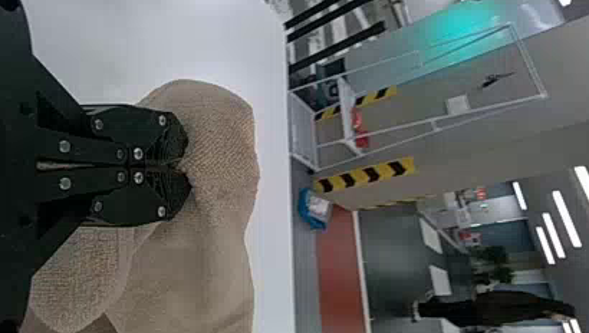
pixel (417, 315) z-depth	4.24 metres.
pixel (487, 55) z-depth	2.11 metres.
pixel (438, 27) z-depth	3.13 metres.
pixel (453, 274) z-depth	8.66 metres.
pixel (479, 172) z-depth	2.30 metres.
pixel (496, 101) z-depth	1.98 metres.
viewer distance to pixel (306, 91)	2.90 metres.
